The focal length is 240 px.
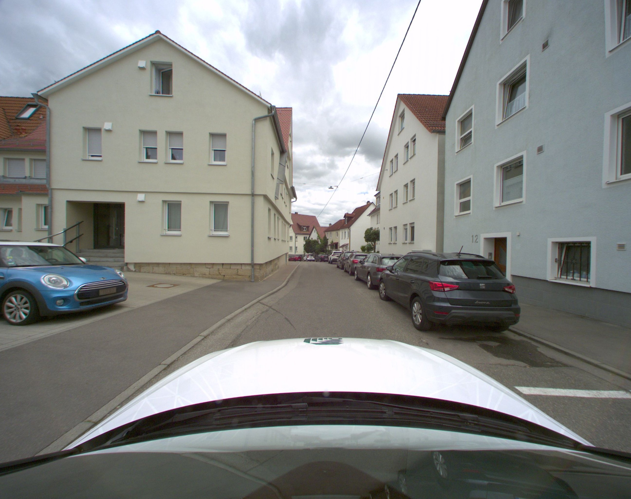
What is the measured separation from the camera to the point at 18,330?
384 cm

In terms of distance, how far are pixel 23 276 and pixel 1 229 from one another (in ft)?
45.2

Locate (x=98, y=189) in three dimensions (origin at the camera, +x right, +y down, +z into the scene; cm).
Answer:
(-925, -240, 989)

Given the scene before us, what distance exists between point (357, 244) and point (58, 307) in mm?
38074

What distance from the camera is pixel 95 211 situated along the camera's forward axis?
11148 millimetres

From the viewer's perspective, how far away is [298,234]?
64543 millimetres

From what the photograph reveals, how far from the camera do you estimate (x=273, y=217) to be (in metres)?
13.5

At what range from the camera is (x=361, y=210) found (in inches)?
1681

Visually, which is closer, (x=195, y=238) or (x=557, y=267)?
(x=557, y=267)

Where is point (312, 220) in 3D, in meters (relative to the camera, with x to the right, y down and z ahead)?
(-2.21, -8.44, 72.19)

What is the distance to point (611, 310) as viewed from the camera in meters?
4.94

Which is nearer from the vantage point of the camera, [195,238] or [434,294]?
[434,294]

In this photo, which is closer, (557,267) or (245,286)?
(557,267)

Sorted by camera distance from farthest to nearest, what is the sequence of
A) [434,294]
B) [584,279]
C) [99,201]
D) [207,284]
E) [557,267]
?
1. [99,201]
2. [207,284]
3. [557,267]
4. [584,279]
5. [434,294]

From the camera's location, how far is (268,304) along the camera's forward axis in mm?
6822

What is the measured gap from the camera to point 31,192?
12.0m

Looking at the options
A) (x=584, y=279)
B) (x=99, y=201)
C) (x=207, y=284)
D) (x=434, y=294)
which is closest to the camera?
(x=434, y=294)

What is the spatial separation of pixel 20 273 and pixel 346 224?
1622 inches

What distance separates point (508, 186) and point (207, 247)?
11553 millimetres

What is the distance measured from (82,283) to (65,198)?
8.54m

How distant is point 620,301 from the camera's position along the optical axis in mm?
4805

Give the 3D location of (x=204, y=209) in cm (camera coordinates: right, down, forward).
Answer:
(-482, -158, 986)

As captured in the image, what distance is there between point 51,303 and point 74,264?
1.36 meters
